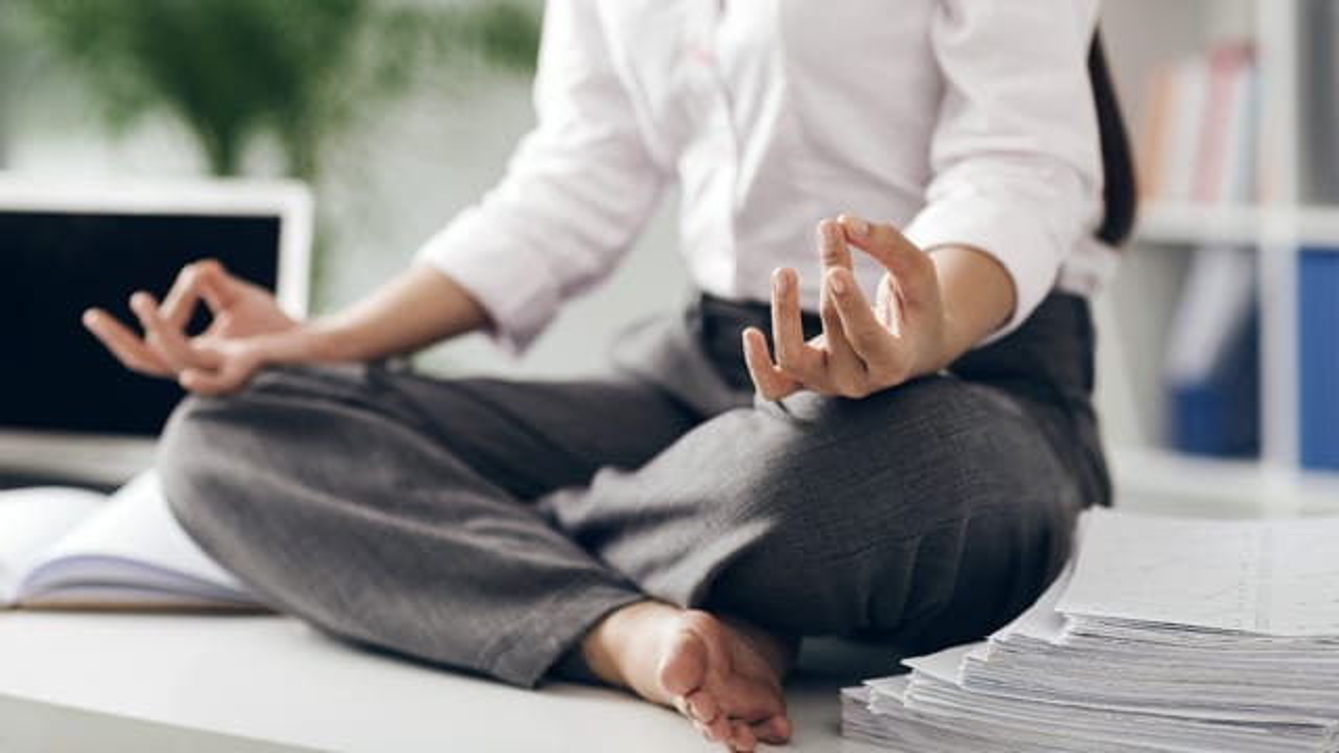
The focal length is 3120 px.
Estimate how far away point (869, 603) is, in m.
2.216
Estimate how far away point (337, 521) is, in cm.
240.7
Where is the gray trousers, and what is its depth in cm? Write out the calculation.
Pixel: (645, 496)
Edges: (176, 513), (1105, 480)
Size in pixels = √((1105 - 176)² + (513 - 480)²) = 930 px
True size ≈ 70.0 cm
Depth = focal length · true size / size in pixels = 3120 · 70.0 / 930 = 234.8 cm
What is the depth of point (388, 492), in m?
2.429
